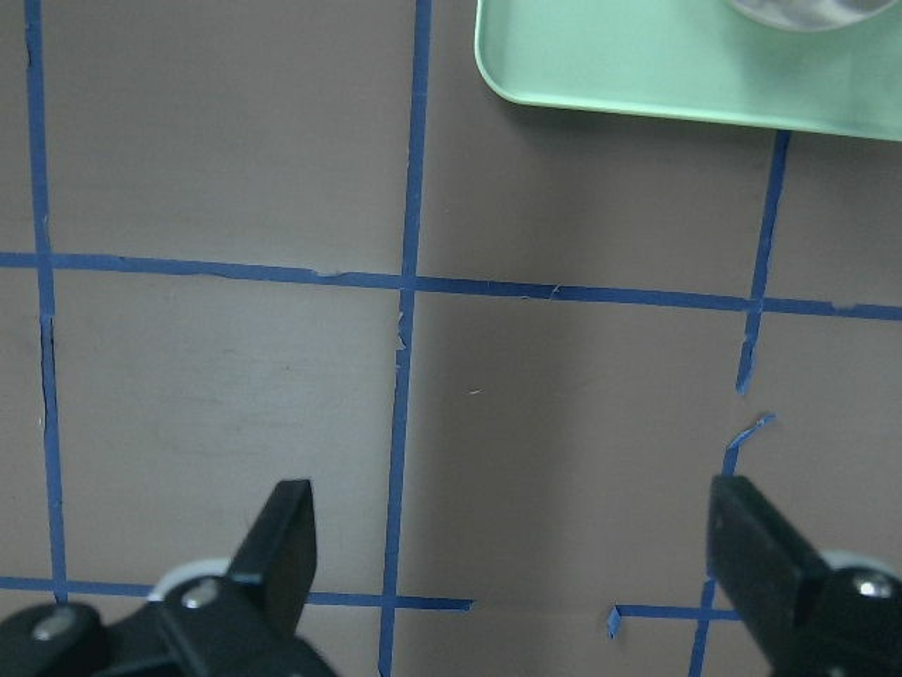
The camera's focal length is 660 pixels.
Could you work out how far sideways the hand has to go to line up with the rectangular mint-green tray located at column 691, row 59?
0.126m to the right
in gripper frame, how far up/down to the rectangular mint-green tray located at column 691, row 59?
0.156m up
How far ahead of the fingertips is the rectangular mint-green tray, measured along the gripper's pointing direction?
0.297m
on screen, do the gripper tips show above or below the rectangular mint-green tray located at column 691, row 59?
below
